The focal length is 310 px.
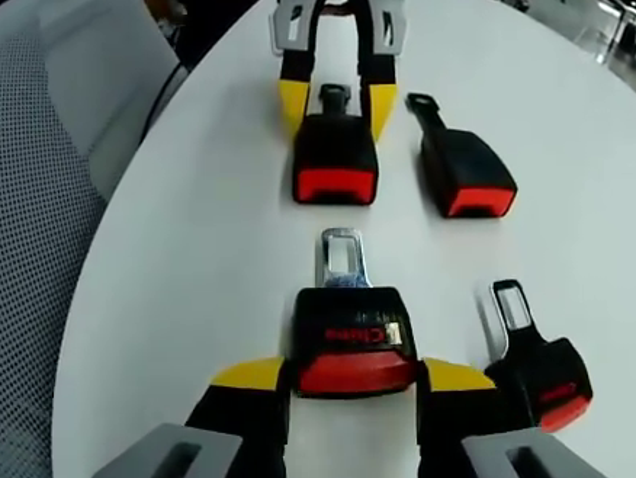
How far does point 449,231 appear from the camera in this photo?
0.184 metres

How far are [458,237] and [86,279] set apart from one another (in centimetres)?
24.3

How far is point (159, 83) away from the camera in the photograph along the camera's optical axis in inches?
11.00

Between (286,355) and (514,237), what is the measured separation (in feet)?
0.542

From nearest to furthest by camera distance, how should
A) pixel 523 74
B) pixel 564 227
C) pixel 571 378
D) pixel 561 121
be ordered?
pixel 571 378 → pixel 564 227 → pixel 561 121 → pixel 523 74

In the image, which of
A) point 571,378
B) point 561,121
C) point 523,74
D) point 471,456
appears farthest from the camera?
point 523,74

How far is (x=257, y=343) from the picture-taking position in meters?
0.145

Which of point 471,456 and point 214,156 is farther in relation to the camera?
point 214,156

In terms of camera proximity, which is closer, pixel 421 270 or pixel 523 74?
pixel 421 270

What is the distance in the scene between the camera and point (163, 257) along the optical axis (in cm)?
17.1

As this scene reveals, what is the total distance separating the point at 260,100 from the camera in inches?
10.66

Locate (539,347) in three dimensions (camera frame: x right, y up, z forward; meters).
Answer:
(0.106, -0.057, 0.116)

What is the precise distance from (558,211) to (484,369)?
0.158m

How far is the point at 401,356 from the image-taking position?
110 mm

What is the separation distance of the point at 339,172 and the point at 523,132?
9.23 inches

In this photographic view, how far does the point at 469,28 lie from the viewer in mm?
512

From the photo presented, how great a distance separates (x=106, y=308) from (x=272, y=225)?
0.117m

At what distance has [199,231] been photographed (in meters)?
0.183

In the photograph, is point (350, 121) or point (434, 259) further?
point (350, 121)

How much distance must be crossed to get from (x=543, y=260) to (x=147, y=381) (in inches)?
9.92

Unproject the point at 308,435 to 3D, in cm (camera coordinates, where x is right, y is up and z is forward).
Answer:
(-0.6, -8.9, 11.9)

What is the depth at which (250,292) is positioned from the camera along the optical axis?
0.161m

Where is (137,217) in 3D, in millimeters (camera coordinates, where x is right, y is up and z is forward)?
(-126, 12, 188)
